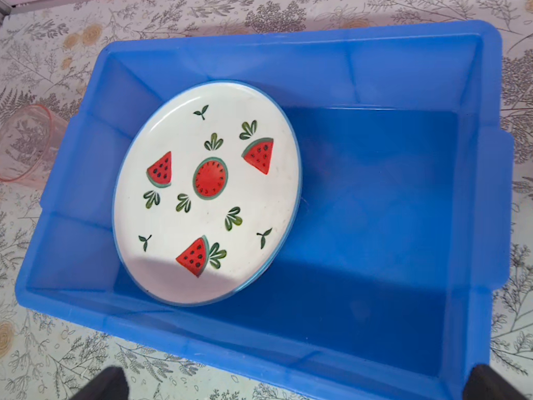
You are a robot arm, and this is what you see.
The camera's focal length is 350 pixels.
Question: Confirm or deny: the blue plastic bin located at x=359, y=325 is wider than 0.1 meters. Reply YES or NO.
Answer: YES

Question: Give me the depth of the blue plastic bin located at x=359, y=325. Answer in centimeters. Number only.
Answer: 29.3

